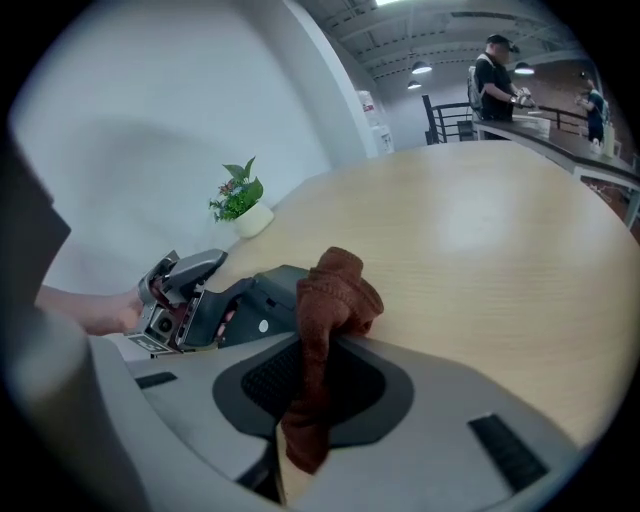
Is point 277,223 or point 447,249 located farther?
point 277,223

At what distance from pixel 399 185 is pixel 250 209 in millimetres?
403

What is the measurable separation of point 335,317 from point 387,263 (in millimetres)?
100

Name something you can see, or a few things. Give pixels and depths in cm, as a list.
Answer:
- brown cloth (337,291): 10.6 cm

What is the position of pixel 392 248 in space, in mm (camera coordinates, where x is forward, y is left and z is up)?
(178, -91, 8)

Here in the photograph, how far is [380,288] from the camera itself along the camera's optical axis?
14.7 centimetres

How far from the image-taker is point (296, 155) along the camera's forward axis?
0.764m

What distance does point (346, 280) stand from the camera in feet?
0.364

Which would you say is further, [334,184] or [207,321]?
[334,184]

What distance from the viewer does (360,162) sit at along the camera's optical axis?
0.590m

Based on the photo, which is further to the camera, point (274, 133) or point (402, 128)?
point (402, 128)

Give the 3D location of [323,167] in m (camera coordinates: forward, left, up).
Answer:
(0.982, -0.023, 0.623)

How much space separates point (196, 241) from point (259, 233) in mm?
211

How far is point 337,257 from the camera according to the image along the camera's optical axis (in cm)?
11.6

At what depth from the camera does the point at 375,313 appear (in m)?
0.111

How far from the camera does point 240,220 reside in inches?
16.24

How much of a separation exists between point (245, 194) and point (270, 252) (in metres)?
0.217

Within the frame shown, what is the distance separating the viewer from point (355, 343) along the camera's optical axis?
0.080 m
